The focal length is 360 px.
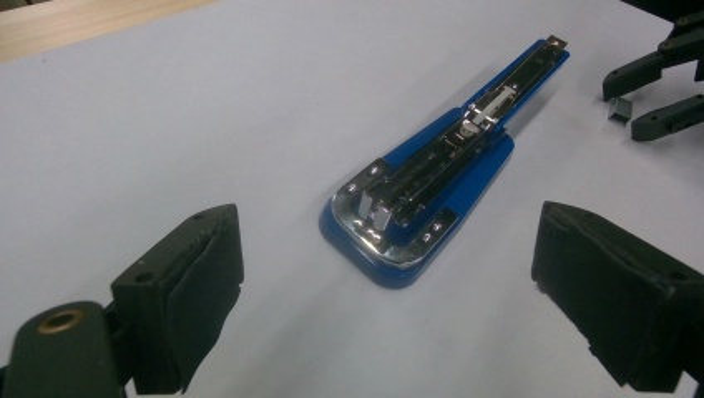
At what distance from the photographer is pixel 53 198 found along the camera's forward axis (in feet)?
0.556

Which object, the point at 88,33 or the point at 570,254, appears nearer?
the point at 570,254

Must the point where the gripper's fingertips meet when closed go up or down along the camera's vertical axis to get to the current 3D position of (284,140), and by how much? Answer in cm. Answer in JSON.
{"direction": "up", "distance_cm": 4.1}

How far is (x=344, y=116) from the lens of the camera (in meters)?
0.232

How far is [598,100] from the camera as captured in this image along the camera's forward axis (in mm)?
288

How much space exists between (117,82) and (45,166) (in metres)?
0.070

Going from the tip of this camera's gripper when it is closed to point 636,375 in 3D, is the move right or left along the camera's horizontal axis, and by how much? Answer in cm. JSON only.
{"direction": "right", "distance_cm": 4.2}

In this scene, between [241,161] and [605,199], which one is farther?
[605,199]

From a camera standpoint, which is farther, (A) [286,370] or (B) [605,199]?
(B) [605,199]

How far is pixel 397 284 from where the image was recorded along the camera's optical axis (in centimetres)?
16.5

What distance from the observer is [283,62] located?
0.839 ft

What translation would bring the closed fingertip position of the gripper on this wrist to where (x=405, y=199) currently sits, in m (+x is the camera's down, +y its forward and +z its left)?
(-0.006, 0.046, -0.014)

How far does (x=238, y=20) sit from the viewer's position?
27.9 centimetres

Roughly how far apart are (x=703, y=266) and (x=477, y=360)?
15.7cm

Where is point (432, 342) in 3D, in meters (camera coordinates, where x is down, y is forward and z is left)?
(0.063, 0.156, -0.036)

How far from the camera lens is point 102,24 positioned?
0.948 ft

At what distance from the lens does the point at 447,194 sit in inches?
7.44

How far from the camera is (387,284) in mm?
166

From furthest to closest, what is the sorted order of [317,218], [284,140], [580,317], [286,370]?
[284,140], [317,218], [286,370], [580,317]

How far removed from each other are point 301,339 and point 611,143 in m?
0.255

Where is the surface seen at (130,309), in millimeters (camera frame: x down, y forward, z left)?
(20, 63, 39)

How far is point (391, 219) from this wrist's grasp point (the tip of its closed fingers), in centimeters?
4.7

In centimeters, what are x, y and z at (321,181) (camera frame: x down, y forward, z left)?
(-0.9, 19.9, 1.6)

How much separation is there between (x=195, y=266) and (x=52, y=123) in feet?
0.615

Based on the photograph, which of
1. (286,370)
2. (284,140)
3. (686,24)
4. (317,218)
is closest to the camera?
(286,370)

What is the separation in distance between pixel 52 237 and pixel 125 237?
1.18 inches

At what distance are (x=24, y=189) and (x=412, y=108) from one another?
0.722ft
